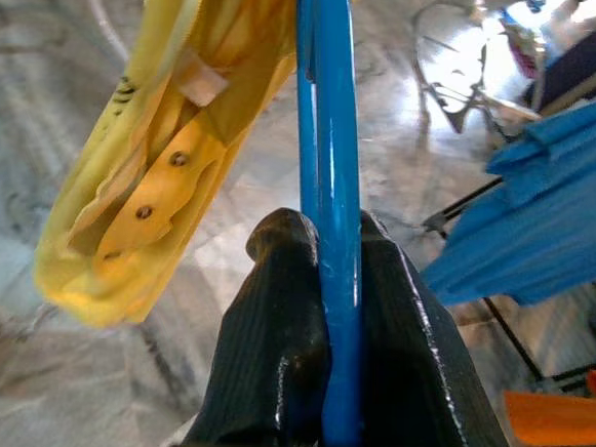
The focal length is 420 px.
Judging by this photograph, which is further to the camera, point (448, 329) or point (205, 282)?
point (205, 282)

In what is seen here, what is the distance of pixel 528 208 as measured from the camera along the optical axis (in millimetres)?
659

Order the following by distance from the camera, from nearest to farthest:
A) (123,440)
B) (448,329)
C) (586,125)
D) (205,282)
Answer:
(448,329) → (586,125) → (123,440) → (205,282)

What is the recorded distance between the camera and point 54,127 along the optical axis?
84.3 cm

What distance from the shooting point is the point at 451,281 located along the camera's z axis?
0.818m

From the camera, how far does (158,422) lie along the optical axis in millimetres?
723

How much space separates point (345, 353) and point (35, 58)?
1065 millimetres

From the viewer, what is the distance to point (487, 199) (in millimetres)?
710

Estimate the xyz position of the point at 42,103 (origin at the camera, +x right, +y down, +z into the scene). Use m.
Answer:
(-0.535, -0.252, 0.850)

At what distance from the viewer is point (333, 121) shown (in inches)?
2.89

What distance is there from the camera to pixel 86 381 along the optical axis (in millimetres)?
692

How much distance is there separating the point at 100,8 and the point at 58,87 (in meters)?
0.189

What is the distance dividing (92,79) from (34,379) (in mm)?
635

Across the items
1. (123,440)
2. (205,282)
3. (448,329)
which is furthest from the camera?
(205,282)

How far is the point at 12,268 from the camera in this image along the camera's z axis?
70.9 centimetres

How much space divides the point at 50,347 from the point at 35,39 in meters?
0.668

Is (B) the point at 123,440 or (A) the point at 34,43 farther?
(A) the point at 34,43

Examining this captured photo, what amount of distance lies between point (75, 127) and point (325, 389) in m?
0.959

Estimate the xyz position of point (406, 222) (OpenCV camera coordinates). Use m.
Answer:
(0.323, -0.002, 1.246)

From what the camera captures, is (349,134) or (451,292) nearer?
(349,134)

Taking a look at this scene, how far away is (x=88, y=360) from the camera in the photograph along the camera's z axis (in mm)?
707

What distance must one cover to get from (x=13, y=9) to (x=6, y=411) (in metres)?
0.832

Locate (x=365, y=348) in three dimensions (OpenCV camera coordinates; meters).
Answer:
(0.010, 0.019, 0.063)
